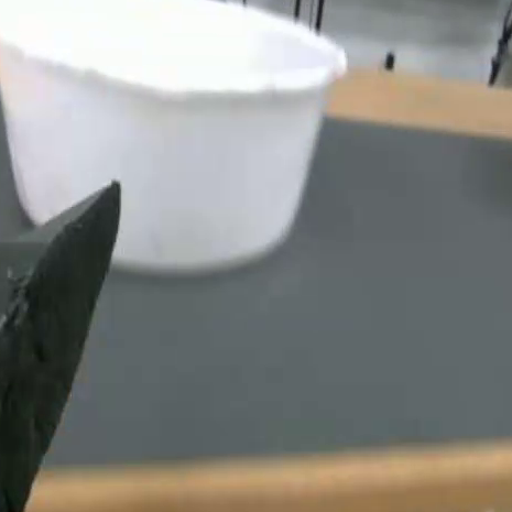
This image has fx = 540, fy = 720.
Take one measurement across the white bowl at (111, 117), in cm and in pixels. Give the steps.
Physical span: about 18.4 cm
Opposite edges: (1, 90), (309, 167)
Apparent span = sqrt((309 - 1)^2 + (167 - 90)^2) = 317 px
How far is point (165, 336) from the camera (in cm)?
28.4
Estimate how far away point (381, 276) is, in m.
0.37
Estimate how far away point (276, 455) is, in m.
0.24
